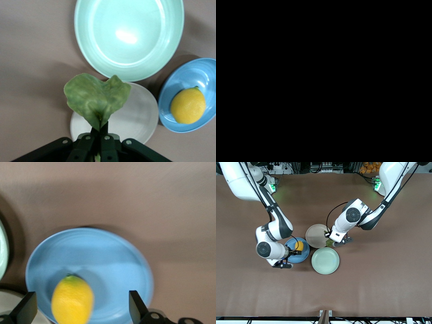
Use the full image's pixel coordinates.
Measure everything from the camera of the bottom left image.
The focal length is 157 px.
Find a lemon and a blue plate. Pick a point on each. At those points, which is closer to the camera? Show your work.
Lemon: pixel (72, 302), depth ≈ 22.2 cm
Blue plate: pixel (117, 263), depth ≈ 24.8 cm
Compare the depths: 22.2 < 24.8
Closer to the camera: lemon
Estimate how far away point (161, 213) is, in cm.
22.3
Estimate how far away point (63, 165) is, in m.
0.218
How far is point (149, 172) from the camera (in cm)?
20.7
